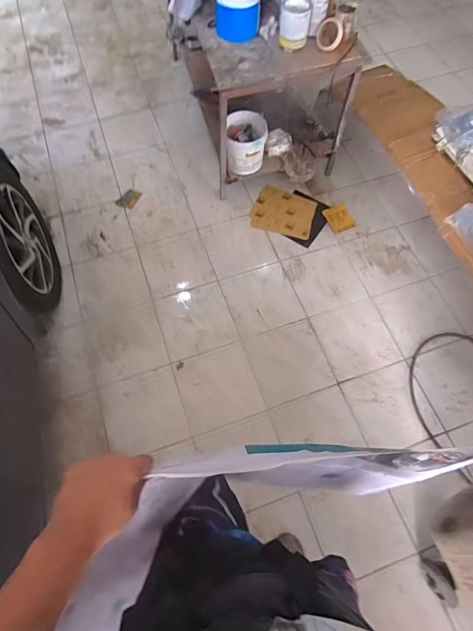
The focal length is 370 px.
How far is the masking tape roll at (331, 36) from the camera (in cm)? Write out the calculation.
Endpoints: (329, 17), (329, 52)
Actual span ~ 12.7 cm
Span in the image = 52 - 17 = 35 px
Depth = focal length * actual span / span in the image = 370 * 12.7 / 35 = 134.3 cm
